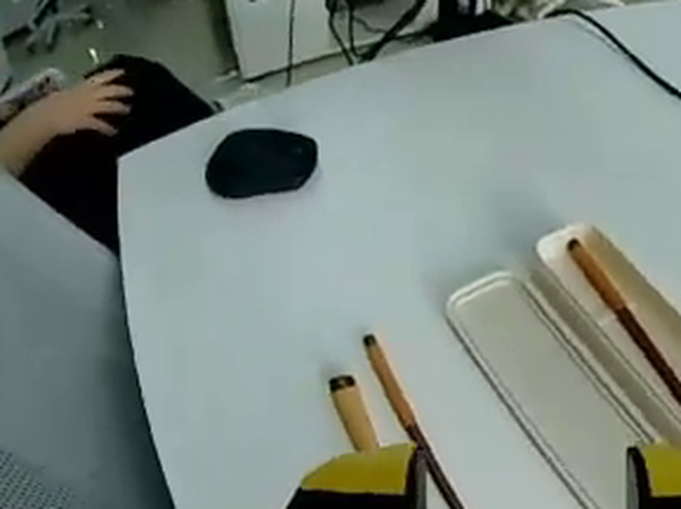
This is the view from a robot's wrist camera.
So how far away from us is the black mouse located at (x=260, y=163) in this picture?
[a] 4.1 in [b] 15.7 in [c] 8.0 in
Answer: [b] 15.7 in
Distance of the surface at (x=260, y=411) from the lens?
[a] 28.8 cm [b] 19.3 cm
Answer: [a] 28.8 cm
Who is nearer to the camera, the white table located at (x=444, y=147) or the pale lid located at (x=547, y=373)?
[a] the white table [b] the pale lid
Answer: [b] the pale lid
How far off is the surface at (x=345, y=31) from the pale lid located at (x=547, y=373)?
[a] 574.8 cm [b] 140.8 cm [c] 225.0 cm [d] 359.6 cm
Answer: [c] 225.0 cm
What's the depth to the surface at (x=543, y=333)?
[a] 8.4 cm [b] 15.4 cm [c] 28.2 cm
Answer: [c] 28.2 cm
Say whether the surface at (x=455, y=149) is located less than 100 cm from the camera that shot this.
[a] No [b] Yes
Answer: [b] Yes
